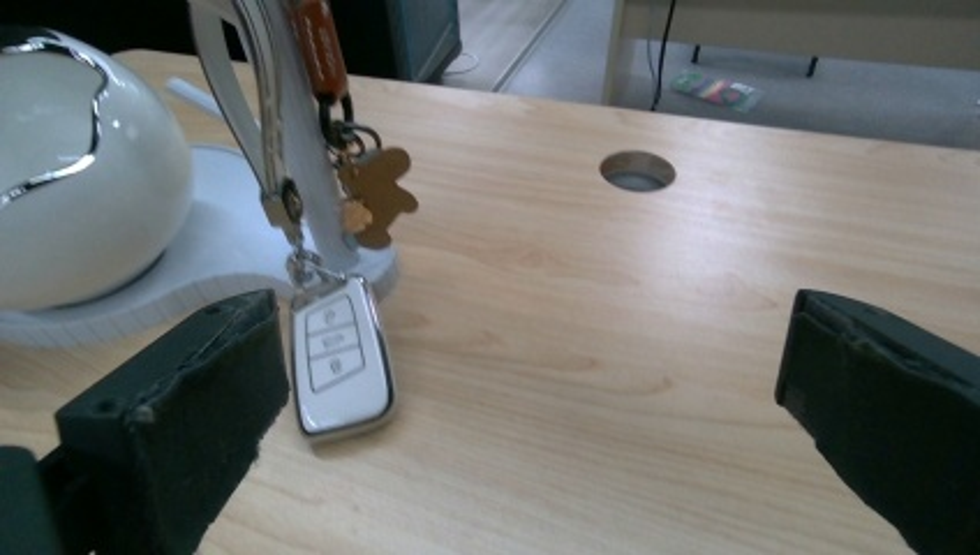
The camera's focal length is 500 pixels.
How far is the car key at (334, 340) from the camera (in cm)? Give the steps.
Real size ~ 6.6 cm
Opposite edges: (323, 283), (352, 433)
Apparent size = sqrt((352 - 323)**2 + (433 - 283)**2) = 153 px
Depth = focal length * real size / apparent size = 500 * 6.6 / 153 = 21.6 cm
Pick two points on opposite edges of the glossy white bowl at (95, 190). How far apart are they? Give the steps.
Real size ~ 11.3 cm
Opposite edges: (95, 49), (95, 297)
Apparent size = 297 - 49 = 248 px
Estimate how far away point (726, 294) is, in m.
0.255
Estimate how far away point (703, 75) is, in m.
1.852
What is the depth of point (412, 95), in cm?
42.6
